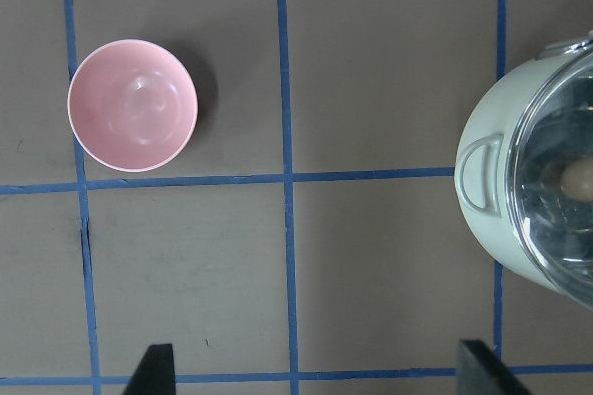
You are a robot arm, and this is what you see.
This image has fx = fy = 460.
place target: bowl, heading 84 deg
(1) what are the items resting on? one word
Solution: Table
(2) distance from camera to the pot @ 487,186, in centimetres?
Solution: 41.4 centimeters
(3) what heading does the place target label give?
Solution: 84 degrees
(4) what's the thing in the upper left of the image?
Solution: It's a round pink bowl.
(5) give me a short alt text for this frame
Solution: Bowl and lidded pot on a taped tabletop
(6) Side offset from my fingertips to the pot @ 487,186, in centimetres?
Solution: 17.7 centimeters right
